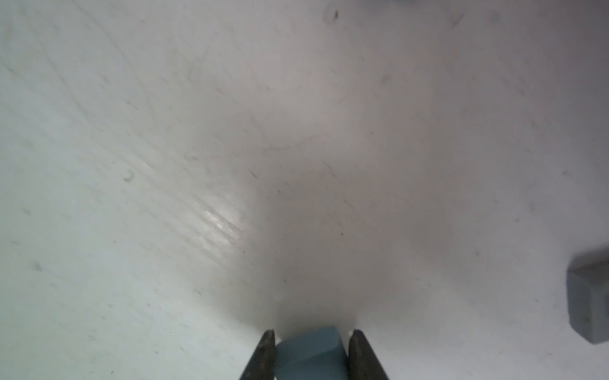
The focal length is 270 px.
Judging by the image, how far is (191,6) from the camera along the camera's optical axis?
2.84 inches

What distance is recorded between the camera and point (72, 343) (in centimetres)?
10.1

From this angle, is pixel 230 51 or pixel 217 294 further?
pixel 217 294

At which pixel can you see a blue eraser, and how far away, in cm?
(311, 369), 8.8 cm

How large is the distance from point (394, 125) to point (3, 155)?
117 mm

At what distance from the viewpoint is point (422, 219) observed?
88 millimetres

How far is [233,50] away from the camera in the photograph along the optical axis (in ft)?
0.245

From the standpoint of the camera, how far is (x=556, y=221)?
8.7 centimetres

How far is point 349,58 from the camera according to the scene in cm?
7.5

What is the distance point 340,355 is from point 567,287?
0.087 meters

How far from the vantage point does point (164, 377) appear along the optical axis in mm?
106

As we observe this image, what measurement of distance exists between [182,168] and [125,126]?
0.019 metres

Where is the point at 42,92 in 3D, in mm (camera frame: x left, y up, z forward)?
(73, 26, 78)

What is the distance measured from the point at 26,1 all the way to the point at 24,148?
1.47 inches

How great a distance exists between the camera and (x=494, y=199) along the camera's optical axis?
85 millimetres

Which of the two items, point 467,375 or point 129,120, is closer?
point 129,120

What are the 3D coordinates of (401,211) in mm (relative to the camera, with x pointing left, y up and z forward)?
(-33, -7, 88)
